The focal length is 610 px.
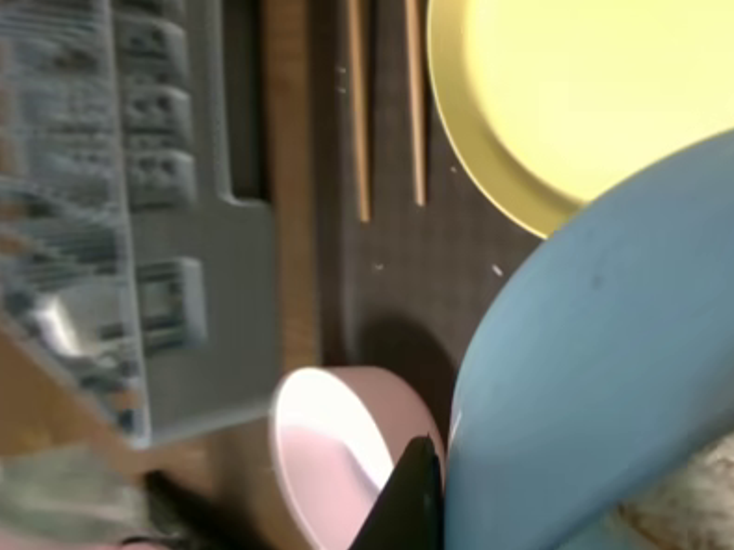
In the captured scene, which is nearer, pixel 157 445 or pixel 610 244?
pixel 610 244

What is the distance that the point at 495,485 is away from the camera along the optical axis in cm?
6.3

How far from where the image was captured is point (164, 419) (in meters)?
0.424

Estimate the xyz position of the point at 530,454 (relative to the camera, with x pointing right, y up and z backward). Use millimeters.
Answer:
(17, -18, -60)

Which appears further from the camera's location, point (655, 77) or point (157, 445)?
point (157, 445)

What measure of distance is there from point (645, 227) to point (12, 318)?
804 mm

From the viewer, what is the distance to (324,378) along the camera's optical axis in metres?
0.341

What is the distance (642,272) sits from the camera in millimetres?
61

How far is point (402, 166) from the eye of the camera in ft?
1.074

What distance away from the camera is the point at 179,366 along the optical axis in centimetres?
42.4

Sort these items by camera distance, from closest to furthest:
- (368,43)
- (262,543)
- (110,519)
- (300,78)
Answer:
(368,43) → (300,78) → (262,543) → (110,519)

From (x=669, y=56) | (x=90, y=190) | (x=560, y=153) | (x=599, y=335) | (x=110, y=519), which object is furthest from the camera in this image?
(x=110, y=519)

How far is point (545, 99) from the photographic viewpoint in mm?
247

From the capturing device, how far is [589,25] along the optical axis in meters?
0.226

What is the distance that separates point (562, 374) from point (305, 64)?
358mm

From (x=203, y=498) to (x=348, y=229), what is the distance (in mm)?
393

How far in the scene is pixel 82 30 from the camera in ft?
2.163

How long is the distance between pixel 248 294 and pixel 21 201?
47.7 centimetres

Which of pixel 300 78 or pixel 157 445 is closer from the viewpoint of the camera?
pixel 300 78

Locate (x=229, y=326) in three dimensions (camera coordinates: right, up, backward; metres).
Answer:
(-0.095, -0.036, -0.440)

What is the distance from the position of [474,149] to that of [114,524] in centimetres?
102.6

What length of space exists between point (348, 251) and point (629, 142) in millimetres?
195

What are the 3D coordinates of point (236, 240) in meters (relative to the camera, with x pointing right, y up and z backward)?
(-0.088, 0.024, -0.432)
